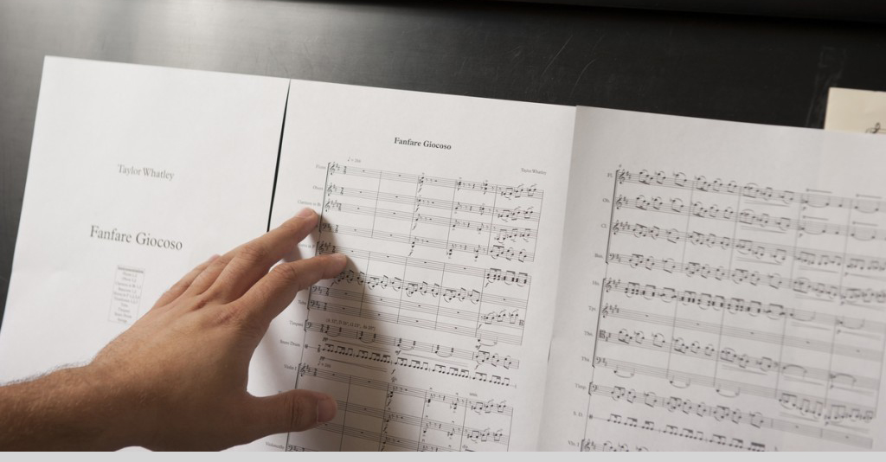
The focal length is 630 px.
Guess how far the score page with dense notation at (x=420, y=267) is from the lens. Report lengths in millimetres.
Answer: 450 mm
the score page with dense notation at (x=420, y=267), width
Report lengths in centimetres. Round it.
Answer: 21 cm
